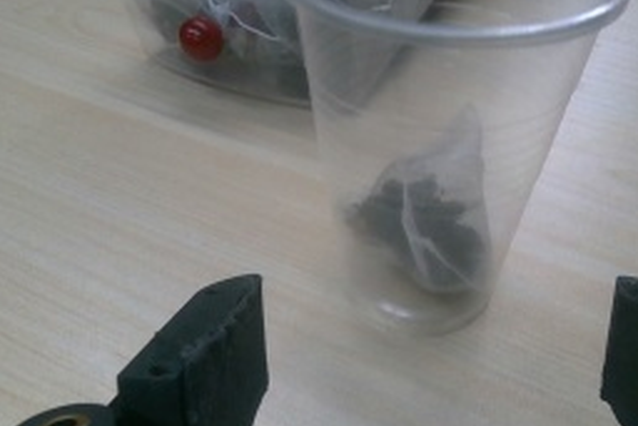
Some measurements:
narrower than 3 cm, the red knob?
Yes
